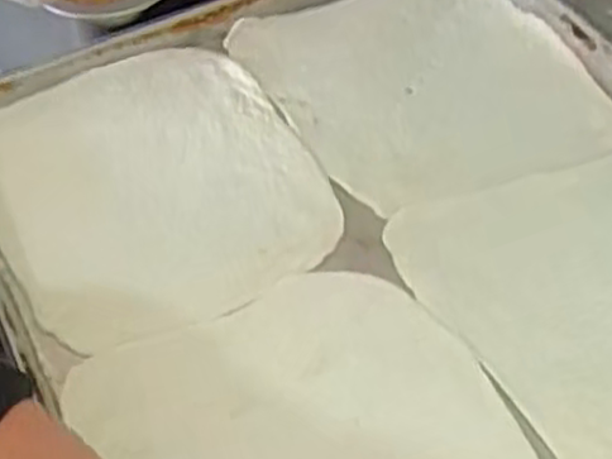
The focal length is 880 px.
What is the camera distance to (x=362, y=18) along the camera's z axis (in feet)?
2.028

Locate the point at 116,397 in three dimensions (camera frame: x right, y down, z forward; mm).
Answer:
(-93, 83, 426)

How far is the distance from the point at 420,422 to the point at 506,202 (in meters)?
0.151

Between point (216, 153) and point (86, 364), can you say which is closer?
point (86, 364)

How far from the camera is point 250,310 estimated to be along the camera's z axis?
46.4cm

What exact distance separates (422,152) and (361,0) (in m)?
0.151

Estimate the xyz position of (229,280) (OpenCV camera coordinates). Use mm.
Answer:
(-42, 27, 473)

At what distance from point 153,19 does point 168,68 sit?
0.111 feet

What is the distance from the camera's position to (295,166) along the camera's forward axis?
0.525 metres

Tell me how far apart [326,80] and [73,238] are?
0.194 meters

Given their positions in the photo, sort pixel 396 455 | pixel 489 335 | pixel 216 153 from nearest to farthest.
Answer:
1. pixel 396 455
2. pixel 489 335
3. pixel 216 153

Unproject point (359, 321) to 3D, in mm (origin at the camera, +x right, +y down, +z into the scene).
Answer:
(26, 47, 464)

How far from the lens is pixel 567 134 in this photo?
555mm

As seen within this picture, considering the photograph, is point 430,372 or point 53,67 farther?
point 53,67

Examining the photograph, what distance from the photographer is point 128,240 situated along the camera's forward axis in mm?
488

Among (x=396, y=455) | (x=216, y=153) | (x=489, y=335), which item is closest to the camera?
(x=396, y=455)

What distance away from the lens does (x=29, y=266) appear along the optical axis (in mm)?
474

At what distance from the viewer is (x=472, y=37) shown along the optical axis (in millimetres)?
610

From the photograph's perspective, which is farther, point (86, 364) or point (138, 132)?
point (138, 132)

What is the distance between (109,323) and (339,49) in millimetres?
253

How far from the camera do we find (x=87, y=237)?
48.8cm

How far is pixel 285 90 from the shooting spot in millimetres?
560

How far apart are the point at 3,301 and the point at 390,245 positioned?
0.211 meters
